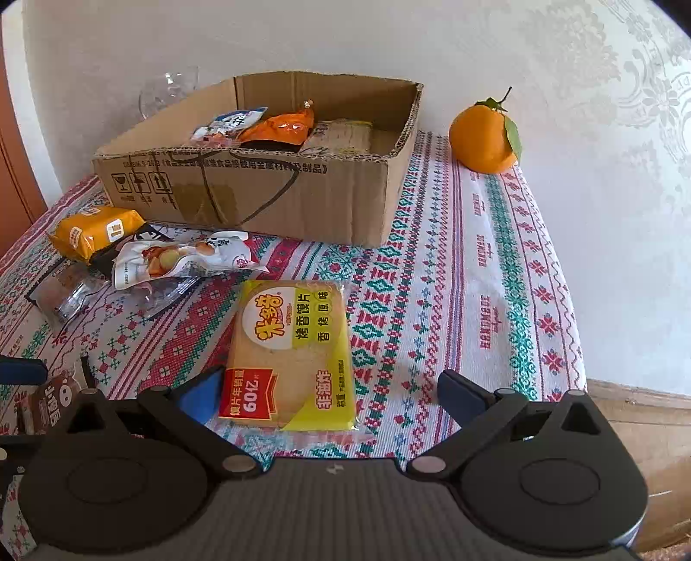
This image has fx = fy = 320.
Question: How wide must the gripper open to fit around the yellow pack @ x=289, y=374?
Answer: 5.4cm

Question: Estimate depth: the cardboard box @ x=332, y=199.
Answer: 17.7cm

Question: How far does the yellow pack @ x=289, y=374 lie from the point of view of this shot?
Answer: 13.2cm

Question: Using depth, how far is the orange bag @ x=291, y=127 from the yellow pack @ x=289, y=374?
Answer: 26.3cm

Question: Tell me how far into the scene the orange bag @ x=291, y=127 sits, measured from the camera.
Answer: 29.5cm

